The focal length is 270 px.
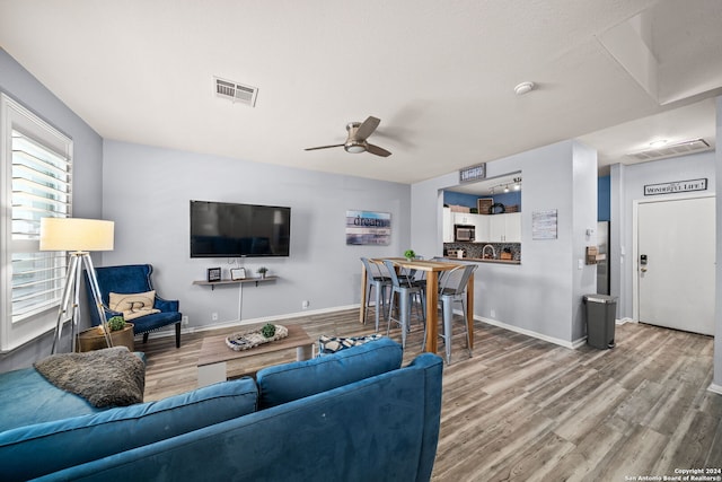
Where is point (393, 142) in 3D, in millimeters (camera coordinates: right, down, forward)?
(425, -1298, 3518)

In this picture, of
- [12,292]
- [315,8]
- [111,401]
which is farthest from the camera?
[12,292]

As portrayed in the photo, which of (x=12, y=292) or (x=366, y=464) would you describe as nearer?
(x=366, y=464)

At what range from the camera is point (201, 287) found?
396 cm

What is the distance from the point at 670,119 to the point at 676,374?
2642 mm

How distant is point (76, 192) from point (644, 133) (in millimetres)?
6467

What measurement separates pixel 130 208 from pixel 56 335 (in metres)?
1.93

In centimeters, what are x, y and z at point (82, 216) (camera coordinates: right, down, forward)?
(-309, -28, 296)

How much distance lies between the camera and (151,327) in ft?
9.89

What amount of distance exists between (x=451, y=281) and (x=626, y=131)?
2.89 metres

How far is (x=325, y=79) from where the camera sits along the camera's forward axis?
2.17m

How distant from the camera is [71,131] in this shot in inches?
106

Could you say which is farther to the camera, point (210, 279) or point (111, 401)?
point (210, 279)

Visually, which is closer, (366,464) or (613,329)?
(366,464)

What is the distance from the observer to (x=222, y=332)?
3.83 m

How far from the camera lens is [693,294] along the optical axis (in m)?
3.89

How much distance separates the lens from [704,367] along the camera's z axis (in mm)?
2842

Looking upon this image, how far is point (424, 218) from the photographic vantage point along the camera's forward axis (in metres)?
5.64

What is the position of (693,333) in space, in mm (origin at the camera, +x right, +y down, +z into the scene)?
(4878, 1358, 3904)

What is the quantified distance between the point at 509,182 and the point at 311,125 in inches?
171

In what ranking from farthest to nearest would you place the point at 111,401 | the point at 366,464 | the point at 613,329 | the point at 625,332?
the point at 625,332 > the point at 613,329 > the point at 111,401 > the point at 366,464

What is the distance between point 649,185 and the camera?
13.9 feet

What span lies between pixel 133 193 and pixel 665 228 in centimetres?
776
